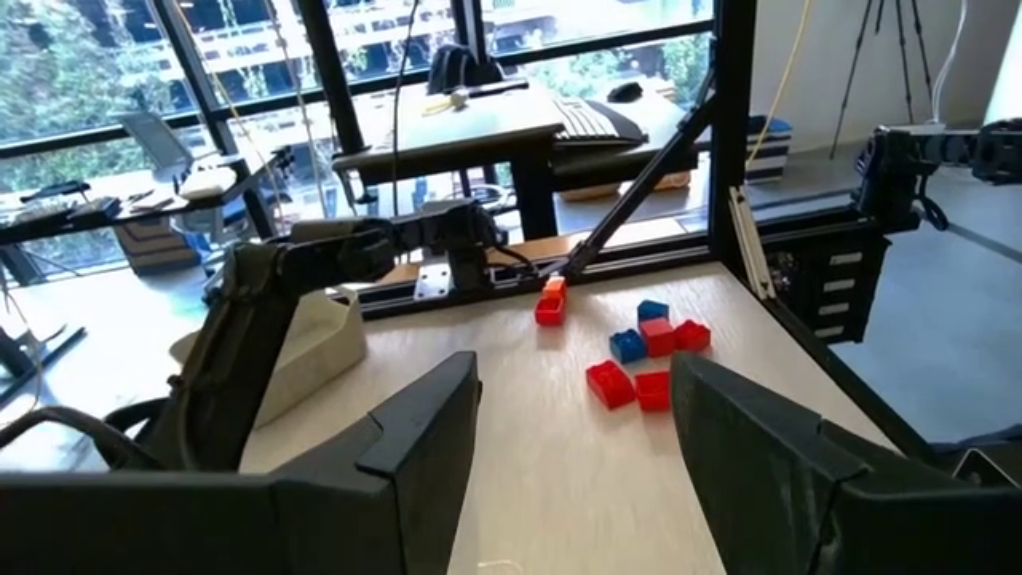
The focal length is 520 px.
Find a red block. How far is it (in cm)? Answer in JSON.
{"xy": [609, 380], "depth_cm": 52.1}
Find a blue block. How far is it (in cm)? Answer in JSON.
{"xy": [626, 342], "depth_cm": 56.7}
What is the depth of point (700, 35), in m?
3.345
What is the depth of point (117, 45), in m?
2.969
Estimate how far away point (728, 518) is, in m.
0.083
